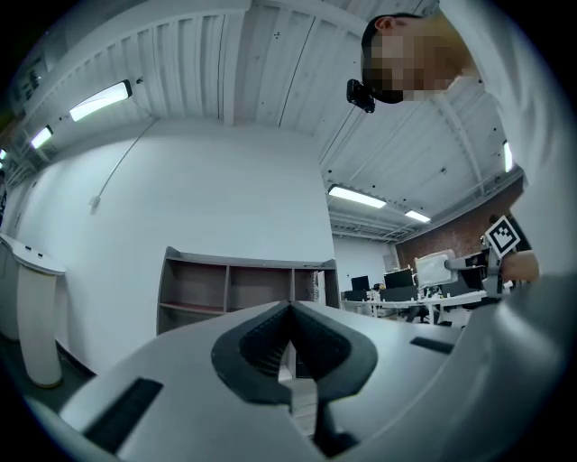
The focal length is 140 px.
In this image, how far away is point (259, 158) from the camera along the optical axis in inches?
42.62

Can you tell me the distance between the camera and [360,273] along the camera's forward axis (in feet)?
13.083

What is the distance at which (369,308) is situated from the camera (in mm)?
3561

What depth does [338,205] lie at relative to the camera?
2.936 metres

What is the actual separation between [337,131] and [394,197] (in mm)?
2238

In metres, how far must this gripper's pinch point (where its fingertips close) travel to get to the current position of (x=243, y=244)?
0.707

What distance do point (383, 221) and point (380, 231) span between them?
793 mm

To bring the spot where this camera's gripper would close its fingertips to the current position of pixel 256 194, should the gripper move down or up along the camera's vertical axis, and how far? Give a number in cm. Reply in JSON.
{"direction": "up", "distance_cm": 31.8}

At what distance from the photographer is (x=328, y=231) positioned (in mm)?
980

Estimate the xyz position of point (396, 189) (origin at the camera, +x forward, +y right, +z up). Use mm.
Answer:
(2397, 2348, 926)

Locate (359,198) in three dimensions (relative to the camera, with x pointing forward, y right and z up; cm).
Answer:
(202.1, 116.9, 55.1)

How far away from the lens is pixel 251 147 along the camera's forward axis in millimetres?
1119

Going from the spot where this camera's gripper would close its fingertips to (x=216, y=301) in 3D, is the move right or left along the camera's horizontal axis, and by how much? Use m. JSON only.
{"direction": "left", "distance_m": 0.369}

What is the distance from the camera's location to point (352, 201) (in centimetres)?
281.6

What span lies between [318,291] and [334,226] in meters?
3.776

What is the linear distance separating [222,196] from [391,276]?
3118mm

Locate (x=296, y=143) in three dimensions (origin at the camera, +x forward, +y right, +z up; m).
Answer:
(1.341, 0.098, 0.970)

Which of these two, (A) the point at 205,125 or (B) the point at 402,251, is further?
(B) the point at 402,251

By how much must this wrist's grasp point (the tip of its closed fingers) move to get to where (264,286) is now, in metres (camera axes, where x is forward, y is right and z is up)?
(0.603, -0.133, -0.248)

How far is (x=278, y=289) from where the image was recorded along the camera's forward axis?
728 millimetres

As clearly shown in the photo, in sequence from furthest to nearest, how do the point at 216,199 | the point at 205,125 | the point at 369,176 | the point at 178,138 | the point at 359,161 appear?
1. the point at 369,176
2. the point at 359,161
3. the point at 205,125
4. the point at 178,138
5. the point at 216,199

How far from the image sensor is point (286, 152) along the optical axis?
1218mm

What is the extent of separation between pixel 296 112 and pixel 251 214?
1407 millimetres

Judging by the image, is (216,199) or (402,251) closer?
(216,199)

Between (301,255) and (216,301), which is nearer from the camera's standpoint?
(216,301)

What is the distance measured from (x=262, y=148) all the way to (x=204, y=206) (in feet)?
2.579

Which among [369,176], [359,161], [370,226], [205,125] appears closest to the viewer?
[205,125]
